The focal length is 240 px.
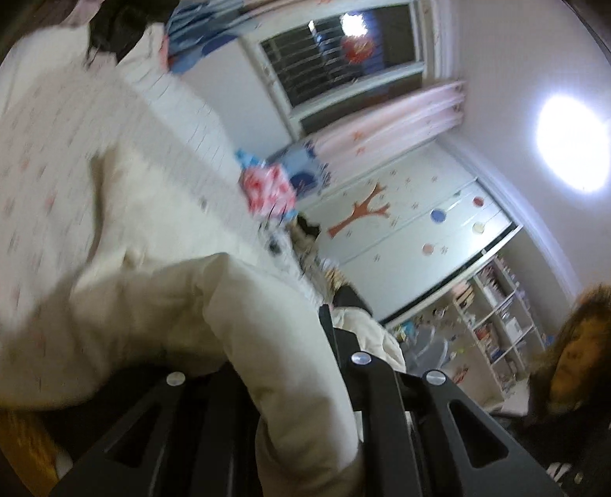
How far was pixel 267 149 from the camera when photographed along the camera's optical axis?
57.53 inches

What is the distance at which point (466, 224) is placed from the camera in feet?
5.60

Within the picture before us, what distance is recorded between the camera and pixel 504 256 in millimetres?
1709

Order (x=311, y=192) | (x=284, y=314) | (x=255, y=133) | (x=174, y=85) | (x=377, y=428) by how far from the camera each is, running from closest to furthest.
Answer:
(x=377, y=428), (x=284, y=314), (x=174, y=85), (x=255, y=133), (x=311, y=192)

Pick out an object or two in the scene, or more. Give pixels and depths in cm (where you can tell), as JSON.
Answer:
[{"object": "coat", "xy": [266, 328], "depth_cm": 6.3}, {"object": "bed", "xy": [39, 180]}]

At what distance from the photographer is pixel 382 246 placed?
1.87m

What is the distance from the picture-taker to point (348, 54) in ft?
4.20

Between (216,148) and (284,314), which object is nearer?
(284,314)

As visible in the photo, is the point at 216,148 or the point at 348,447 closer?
the point at 348,447

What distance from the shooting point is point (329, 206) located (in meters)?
2.11

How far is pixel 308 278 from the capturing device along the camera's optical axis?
1307mm

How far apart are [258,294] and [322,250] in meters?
1.95

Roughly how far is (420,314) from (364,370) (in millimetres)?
2117

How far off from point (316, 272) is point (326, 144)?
2.841 ft

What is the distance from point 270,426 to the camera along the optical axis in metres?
0.05

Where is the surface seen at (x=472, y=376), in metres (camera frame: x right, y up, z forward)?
(1.522, -1.147, 1.570)

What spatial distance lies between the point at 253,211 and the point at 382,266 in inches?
45.49

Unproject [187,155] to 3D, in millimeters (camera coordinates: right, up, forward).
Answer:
(-376, 297, 667)
